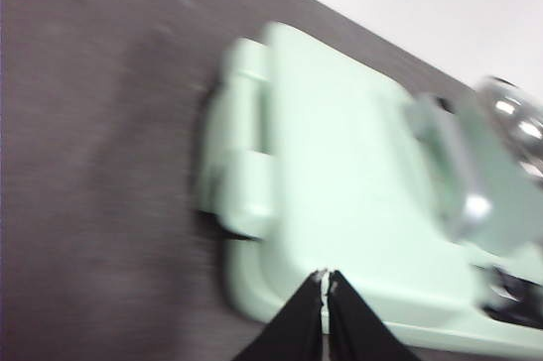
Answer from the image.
[INFO] the lid forward separation from the gripper tips along the gripper's pointing direction: 28 centimetres
